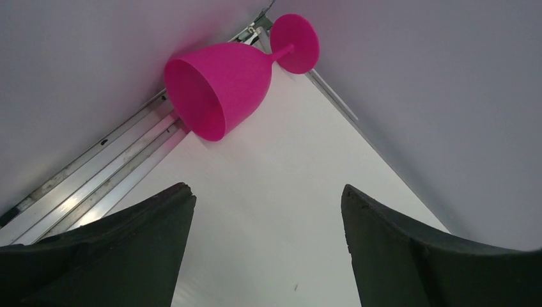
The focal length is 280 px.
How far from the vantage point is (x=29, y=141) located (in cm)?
17.0

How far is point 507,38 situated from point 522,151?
0.509 ft

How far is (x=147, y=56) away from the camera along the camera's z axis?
219 mm

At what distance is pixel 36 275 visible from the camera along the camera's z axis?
0.177ft

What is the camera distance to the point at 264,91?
29.9cm

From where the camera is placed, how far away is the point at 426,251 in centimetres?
6.4

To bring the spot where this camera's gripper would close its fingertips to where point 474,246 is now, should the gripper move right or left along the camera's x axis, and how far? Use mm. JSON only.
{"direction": "right", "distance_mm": 55}

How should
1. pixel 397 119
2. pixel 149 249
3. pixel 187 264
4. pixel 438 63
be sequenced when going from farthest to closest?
pixel 397 119, pixel 438 63, pixel 187 264, pixel 149 249

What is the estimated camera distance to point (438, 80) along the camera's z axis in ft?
1.13

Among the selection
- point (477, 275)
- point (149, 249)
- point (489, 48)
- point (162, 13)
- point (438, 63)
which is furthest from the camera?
point (438, 63)

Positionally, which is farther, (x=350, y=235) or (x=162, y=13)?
(x=162, y=13)

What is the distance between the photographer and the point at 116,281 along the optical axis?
80 mm

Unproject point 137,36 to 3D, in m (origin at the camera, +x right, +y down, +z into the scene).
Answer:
(-0.091, -0.080, 0.183)

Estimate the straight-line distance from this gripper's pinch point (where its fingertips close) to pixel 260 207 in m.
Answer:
0.16

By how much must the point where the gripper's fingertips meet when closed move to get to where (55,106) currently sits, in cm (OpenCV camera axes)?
(-12.7, -4.7, 1.5)

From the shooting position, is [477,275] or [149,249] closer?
[477,275]

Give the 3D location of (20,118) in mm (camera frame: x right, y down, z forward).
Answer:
(-137, -21, 148)

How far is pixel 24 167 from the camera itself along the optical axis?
0.19 m

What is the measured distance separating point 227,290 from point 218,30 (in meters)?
0.28

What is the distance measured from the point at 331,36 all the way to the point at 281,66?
0.08 m

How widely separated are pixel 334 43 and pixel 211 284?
0.34m

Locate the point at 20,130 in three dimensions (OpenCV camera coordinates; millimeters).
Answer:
(-144, -15, 156)

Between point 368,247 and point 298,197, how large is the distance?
9.23 inches

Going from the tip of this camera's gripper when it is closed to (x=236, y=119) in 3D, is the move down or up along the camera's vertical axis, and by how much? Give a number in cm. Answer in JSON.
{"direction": "up", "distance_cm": 5.3}

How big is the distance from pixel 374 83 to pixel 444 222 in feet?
0.96

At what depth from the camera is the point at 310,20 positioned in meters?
0.38
